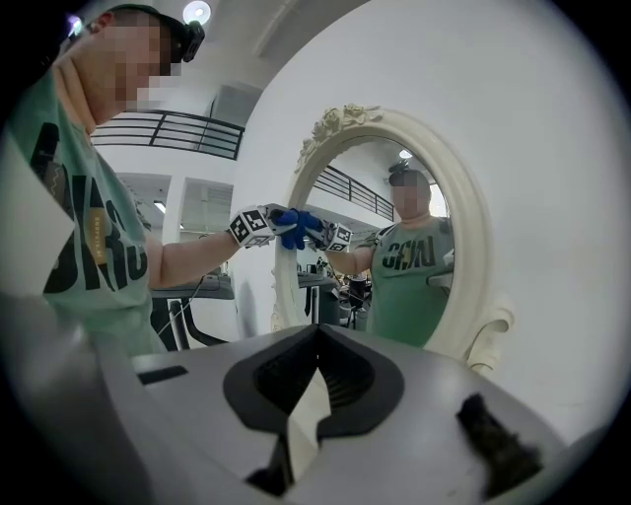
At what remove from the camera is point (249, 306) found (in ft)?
3.20

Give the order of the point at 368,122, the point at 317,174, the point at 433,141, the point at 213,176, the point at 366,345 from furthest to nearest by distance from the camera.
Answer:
the point at 213,176, the point at 317,174, the point at 368,122, the point at 433,141, the point at 366,345

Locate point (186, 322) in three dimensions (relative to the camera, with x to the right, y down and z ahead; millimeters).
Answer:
(-649, 345, 547)

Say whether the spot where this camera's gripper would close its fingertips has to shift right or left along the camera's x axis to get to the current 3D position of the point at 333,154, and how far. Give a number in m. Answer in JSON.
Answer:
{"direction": "right", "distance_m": 0.048}

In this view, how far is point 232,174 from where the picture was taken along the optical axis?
218.3 centimetres

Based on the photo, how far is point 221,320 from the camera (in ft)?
2.25

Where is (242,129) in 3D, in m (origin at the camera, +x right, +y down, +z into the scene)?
(-1.553, -2.472, 2.303)

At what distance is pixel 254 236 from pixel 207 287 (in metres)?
0.63

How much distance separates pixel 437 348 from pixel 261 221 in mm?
412

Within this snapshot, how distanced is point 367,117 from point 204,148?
131.64 inches

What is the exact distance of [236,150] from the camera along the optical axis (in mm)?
2293

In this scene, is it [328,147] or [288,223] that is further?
[288,223]

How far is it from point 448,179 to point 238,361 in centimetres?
26.5

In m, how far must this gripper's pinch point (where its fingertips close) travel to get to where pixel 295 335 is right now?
0.02

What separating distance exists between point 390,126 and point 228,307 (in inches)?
39.06

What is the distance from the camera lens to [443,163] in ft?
0.48

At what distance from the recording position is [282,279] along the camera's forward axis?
1.635ft

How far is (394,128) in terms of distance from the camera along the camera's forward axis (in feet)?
0.64

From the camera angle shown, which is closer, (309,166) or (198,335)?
(309,166)

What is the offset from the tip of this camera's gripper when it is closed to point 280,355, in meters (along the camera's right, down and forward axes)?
(-0.012, -0.002, -0.043)

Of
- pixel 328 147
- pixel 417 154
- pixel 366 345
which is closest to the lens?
pixel 366 345

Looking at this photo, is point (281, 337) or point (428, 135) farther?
point (428, 135)

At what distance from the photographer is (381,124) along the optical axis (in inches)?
8.41

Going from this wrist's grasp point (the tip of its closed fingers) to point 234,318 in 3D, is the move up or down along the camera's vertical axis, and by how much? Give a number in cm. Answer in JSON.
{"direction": "down", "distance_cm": 33.5}

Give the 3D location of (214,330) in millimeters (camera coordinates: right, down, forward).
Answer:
(-555, 420, 640)

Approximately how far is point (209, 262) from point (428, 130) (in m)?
0.52

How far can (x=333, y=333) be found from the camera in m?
0.09
